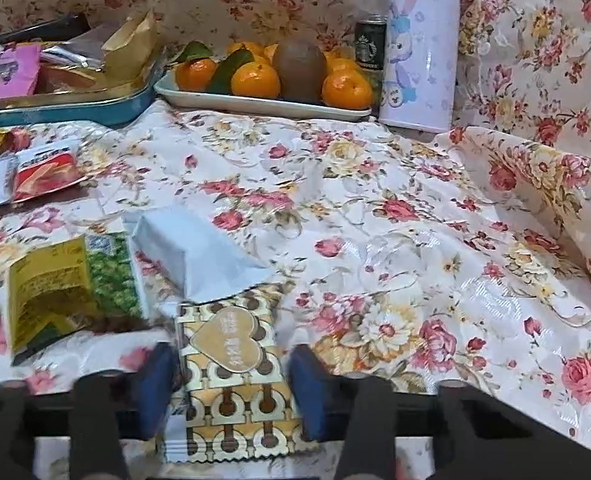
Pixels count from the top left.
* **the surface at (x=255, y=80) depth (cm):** 35
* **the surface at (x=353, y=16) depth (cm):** 42
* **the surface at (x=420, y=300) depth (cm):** 20
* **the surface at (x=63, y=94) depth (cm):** 31
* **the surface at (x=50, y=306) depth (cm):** 15
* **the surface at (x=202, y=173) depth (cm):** 28
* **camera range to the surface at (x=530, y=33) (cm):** 30
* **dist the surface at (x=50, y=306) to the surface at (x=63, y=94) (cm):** 23
